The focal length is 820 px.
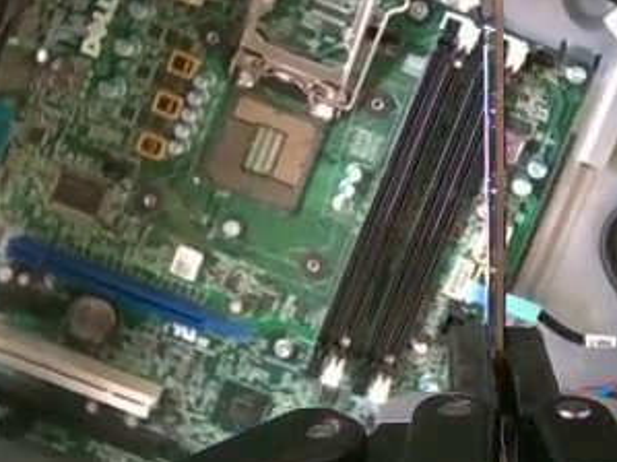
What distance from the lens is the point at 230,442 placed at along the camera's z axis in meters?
0.11

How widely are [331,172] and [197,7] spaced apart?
89 mm

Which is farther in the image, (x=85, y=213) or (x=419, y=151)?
(x=85, y=213)

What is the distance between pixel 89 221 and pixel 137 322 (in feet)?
0.16

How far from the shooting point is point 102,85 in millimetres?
350

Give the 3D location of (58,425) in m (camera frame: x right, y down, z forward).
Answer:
(-0.106, 0.083, 0.387)

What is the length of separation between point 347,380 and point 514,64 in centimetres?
15.0

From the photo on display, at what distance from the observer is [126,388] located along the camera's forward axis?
366 mm

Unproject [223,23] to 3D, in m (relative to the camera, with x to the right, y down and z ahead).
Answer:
(-0.035, -0.087, 0.345)

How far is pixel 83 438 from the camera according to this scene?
0.39 metres

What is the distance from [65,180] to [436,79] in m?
0.16

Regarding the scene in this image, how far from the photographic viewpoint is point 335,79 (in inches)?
13.22

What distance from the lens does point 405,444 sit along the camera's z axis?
0.360 ft

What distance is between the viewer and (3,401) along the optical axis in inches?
14.97

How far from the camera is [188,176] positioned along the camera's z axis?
14.18 inches

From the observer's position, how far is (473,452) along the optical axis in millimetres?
104

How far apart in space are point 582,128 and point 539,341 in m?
0.21

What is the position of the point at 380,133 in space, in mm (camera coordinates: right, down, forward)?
(31, -42, 346)

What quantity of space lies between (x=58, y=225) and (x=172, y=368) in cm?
7.9
